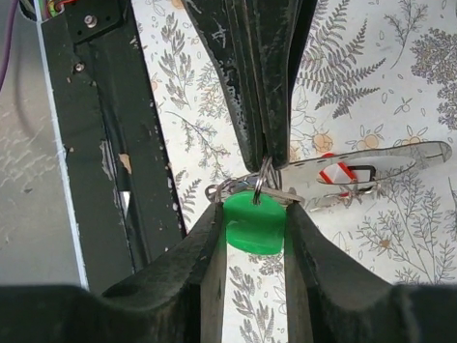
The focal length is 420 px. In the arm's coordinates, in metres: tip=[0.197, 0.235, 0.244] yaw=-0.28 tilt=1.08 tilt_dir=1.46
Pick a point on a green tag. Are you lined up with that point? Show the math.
Green tag: at (253, 222)
Going straight down, the gripper lands at: (256, 211)
Offset right in the image ≈ 0.002 m
Offset up in the image ≈ -0.005 m
Image right, in the arm's axes = (cos(yaw), sin(yaw)) = (cos(-0.28), sin(-0.28)) = (0.961, -0.276)
Image up, in the arm's axes = (-sin(yaw), cos(yaw)) = (0.276, 0.961)
Move = offset right × image right + offset up × image up = 0.002 × (0.961, -0.276) + (-0.005) × (0.276, 0.961) = (0.001, -0.005) m
Target = tip + move = (0.197, 0.235) + (0.001, -0.005) = (0.198, 0.230) m
Length of the move = √(0.001² + (-0.005)²) = 0.005 m
Lined up (within 0.02 m)? 0.005 < 0.02, so yes
